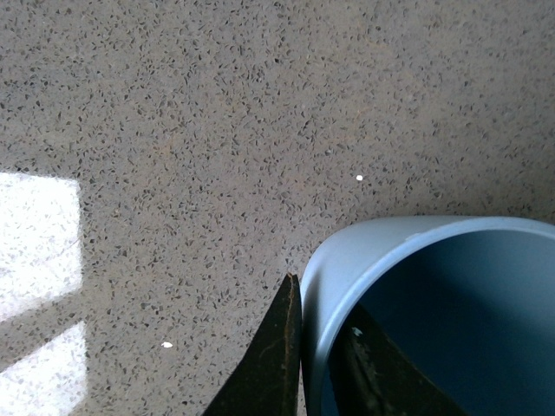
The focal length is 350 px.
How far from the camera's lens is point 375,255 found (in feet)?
0.24

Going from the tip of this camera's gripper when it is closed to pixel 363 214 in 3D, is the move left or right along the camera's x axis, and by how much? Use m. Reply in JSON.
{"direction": "right", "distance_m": 0.036}

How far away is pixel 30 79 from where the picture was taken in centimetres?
17.2

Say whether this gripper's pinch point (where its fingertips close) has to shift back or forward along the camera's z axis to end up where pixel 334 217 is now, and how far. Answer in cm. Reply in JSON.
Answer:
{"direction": "forward", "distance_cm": 7.5}

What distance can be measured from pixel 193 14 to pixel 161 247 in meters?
0.12

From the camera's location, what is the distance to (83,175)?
17.2cm

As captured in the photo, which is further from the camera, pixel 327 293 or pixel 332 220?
pixel 332 220

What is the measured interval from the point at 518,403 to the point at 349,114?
0.446 feet

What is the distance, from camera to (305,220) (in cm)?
17.6

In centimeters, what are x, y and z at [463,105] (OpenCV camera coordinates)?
(9.8, -5.7, 18.1)

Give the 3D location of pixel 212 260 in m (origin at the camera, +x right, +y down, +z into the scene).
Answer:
(-0.032, 0.024, 0.174)

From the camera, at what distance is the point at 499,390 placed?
11.3 centimetres

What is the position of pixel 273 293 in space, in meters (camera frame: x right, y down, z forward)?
(-0.002, 0.041, 0.175)

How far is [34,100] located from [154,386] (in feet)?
0.51

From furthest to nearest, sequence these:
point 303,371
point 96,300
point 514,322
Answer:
1. point 96,300
2. point 514,322
3. point 303,371

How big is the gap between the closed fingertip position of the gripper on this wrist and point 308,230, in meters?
0.08

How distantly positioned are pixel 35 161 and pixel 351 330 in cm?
17.6

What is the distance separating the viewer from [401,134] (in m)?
0.18

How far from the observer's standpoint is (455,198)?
179 mm

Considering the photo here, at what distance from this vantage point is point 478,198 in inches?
7.08

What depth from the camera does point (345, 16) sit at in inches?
7.05

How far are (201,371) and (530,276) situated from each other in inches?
5.76

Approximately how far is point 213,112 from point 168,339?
0.382 ft

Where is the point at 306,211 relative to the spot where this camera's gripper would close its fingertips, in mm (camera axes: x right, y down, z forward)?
(6, -22, 74)

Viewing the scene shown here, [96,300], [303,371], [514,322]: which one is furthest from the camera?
[96,300]

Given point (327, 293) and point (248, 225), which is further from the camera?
point (248, 225)

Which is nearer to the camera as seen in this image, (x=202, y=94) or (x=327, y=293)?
(x=327, y=293)
